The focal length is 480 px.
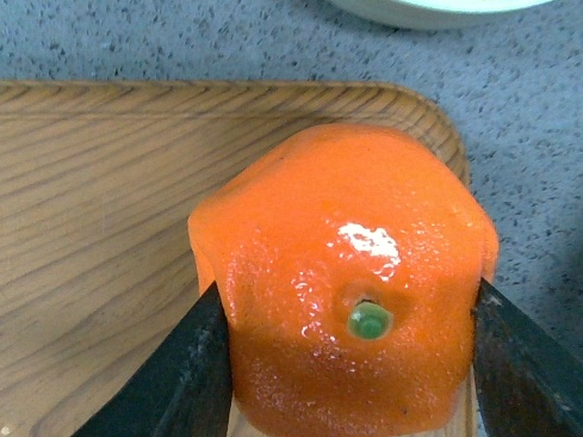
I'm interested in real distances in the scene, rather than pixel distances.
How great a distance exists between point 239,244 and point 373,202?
0.026m

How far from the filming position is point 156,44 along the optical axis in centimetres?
16.2

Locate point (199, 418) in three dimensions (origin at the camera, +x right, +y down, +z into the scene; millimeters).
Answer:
(-14, 31, 75)

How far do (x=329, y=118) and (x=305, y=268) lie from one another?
8.4 centimetres

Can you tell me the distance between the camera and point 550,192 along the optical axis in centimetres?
17.4

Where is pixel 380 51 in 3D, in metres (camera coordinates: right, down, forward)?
(0.033, -0.060, 0.171)

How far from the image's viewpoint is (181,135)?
0.153 meters

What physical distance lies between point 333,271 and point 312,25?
0.115 meters

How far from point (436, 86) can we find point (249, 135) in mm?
72

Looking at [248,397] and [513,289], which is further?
[513,289]

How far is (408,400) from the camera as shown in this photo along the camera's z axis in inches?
3.47

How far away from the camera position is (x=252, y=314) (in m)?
0.086

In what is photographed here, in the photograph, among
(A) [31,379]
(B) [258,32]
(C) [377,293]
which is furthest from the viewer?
(B) [258,32]

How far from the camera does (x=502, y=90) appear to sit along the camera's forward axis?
17.5 centimetres

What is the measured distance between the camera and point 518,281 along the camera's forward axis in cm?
17.2

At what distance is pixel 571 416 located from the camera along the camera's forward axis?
6.4cm

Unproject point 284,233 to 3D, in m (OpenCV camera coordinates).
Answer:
(-0.001, 0.003, 0.086)

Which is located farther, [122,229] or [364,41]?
[364,41]

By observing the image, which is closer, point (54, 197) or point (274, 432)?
point (274, 432)

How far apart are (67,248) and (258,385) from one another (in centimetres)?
8.9

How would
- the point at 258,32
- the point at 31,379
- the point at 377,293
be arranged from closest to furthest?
the point at 377,293 → the point at 31,379 → the point at 258,32

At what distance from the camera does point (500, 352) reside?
0.082 metres

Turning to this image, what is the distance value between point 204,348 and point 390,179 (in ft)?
0.147
